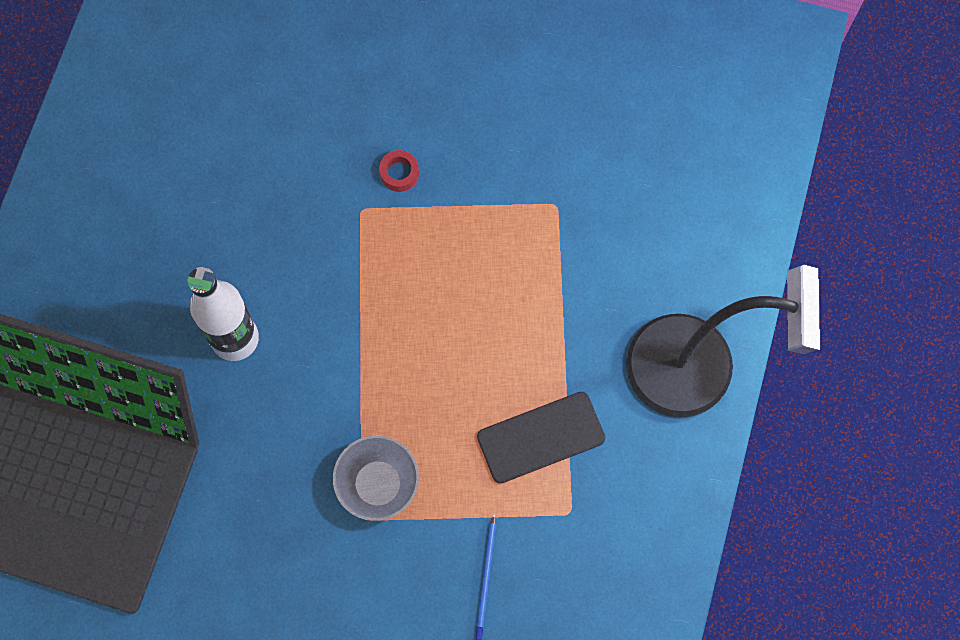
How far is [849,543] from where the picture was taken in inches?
98.45

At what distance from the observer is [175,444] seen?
5.833 ft

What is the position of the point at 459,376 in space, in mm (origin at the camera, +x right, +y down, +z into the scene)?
(-25, 70, 1815)

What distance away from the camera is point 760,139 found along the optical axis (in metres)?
1.907

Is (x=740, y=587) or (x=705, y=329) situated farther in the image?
(x=740, y=587)

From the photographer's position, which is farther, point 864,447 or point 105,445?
point 864,447

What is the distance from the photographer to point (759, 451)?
8.352 feet

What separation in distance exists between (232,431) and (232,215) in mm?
281

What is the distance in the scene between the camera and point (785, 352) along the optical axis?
2.597 m

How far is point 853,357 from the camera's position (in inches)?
102.14

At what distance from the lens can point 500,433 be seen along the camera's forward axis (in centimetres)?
178.6

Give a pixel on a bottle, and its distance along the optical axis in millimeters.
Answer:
(222,316), 1672 millimeters

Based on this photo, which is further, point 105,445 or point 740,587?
point 740,587

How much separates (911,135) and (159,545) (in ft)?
5.393

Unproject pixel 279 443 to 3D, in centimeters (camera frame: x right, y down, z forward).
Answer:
(-24.4, 15.0, 179.1)

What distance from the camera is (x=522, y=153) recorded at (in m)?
1.900

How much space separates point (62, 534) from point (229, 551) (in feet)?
0.651

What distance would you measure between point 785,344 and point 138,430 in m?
1.261
